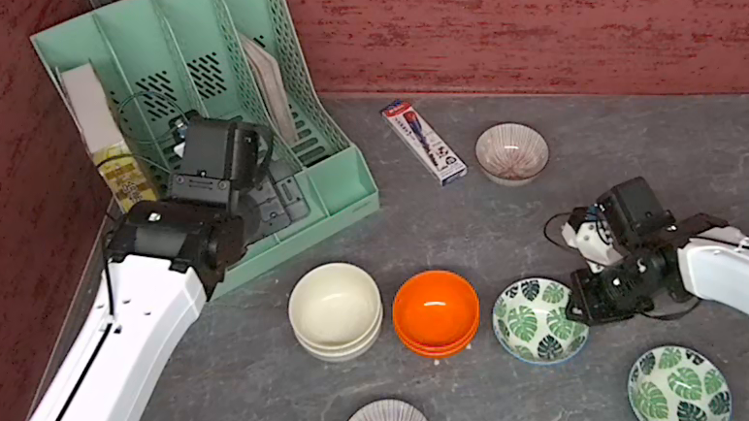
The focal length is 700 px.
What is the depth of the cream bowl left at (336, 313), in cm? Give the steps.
Opposite edges: (336, 260), (336, 366)
Real size ≈ 13.1 cm
Size in the image = 366 − 260 = 106 px
Distance = focal length × real size ÷ size in the image = 700 × 13.1 ÷ 106 = 86.5 cm
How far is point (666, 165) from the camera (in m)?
1.148
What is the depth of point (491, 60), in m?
1.217
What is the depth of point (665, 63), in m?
1.223
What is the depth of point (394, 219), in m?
1.079
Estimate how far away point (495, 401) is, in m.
0.897
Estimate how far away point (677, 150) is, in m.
1.171
